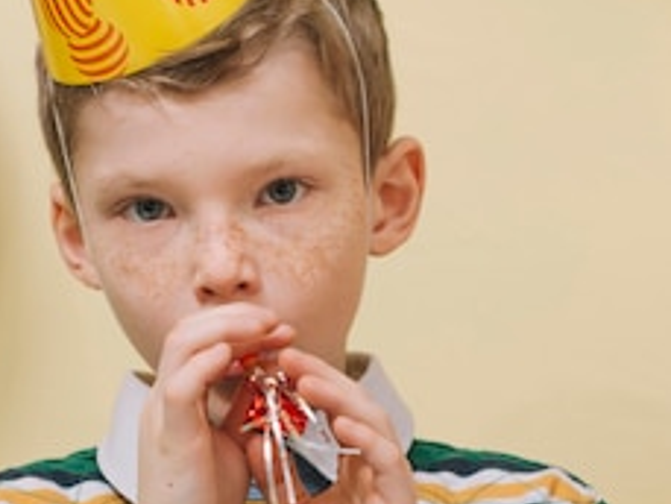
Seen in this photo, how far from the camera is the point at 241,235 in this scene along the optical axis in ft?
3.51

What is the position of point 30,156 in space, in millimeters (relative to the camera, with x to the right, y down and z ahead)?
(-269, -84, 1789)

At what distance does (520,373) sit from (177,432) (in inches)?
31.1

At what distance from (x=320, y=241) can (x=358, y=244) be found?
34 mm

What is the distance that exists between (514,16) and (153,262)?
0.82m

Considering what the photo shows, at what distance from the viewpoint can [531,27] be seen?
1.83 meters

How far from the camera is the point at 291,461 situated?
1.08 m

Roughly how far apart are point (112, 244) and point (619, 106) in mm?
830

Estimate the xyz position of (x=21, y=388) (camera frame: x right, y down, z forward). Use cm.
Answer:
(-27, 12, 175)

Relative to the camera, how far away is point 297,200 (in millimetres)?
1095

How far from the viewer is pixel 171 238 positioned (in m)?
1.09

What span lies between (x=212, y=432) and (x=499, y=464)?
8.6 inches

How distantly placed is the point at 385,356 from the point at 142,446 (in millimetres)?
735

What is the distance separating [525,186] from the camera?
1.81 metres

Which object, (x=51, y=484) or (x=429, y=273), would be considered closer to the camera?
(x=51, y=484)

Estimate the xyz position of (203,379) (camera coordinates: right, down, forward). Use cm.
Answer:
(-7, 6, 103)

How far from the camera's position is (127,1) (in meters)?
1.08

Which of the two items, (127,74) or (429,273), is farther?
(429,273)

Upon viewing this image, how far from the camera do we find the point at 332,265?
3.58 ft

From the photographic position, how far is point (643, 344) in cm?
181

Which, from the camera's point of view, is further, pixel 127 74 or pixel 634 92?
pixel 634 92
